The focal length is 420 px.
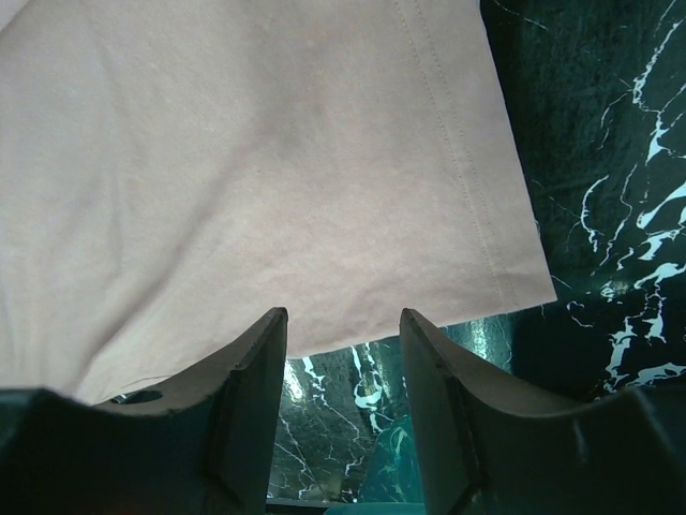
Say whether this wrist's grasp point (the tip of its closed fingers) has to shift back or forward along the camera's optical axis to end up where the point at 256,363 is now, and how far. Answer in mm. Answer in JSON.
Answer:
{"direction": "back", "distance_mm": 49}

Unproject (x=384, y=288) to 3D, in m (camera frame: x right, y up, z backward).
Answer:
(0.021, -0.014, -0.235)

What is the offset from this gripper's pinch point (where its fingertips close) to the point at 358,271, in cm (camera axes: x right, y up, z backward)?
(0.8, 1.4, -8.3)

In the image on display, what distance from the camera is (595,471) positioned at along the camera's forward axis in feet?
0.13

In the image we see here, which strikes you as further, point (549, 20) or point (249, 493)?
point (549, 20)

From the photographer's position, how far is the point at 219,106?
18.7cm

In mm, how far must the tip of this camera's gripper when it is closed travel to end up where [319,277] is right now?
91

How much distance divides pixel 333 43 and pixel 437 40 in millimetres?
40

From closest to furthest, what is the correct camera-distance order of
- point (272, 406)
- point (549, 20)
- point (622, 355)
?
point (272, 406)
point (549, 20)
point (622, 355)

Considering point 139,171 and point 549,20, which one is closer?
point 549,20

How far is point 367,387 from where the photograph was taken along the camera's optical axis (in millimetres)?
299

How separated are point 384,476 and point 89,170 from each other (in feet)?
1.09

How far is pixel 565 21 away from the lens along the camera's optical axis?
0.15m

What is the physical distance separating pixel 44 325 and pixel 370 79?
302mm

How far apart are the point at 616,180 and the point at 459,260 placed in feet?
0.25

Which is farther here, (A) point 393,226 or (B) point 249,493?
(A) point 393,226

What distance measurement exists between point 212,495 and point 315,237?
16.1 centimetres

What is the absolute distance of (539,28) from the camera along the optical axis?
0.490 ft

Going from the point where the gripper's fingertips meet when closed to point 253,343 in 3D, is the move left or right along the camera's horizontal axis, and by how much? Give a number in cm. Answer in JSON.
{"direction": "left", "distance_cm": 2.2}

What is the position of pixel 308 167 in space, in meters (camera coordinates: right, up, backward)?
(-0.018, 0.044, -0.198)

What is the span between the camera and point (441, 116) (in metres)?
0.17

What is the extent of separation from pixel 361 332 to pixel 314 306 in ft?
0.10

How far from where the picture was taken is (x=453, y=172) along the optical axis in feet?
0.62

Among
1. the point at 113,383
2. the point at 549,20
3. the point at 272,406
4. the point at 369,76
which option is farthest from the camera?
the point at 113,383

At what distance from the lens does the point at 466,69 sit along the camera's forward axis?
16.2cm

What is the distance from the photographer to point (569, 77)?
15.7cm

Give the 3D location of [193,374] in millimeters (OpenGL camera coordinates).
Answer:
(-32, -24, -88)
